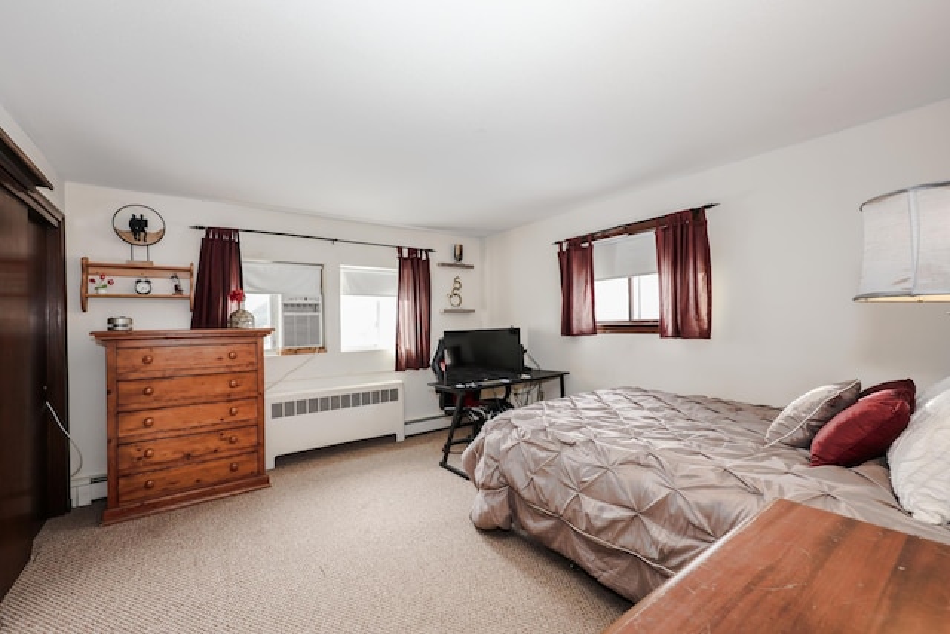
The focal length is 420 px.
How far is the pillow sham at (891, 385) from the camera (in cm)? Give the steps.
Edges: (860, 392), (915, 405)
Physical span ≈ 24.5 cm
Span in pixels = √((915 - 860)² + (405 - 392)²) = 57 px
Distance from the camera = focal length · physical span / span in pixels = 420 · 24.5 / 57 = 180.5 cm
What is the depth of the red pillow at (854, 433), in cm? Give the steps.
Edges: (813, 465), (910, 395)
Physical span ≈ 45.5 cm
Span in pixels = √((910 - 813)² + (465 - 395)²) = 120 px
Distance from the camera = focal length · physical span / span in pixels = 420 · 45.5 / 120 = 159.2 cm
